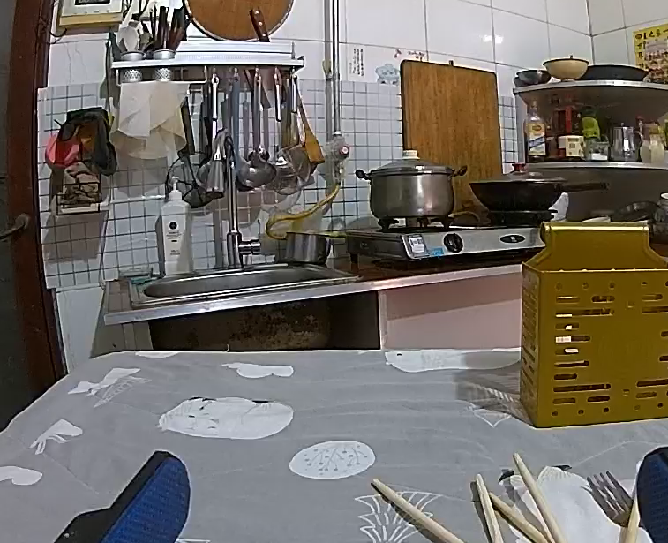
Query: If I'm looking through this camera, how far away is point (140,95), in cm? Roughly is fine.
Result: 136cm
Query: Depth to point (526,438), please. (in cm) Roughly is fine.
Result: 38cm
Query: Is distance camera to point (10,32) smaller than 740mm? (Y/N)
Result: N
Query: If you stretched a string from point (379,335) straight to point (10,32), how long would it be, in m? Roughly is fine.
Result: 1.41m
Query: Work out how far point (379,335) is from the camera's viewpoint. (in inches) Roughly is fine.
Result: 49in
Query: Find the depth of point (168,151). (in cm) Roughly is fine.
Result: 146cm
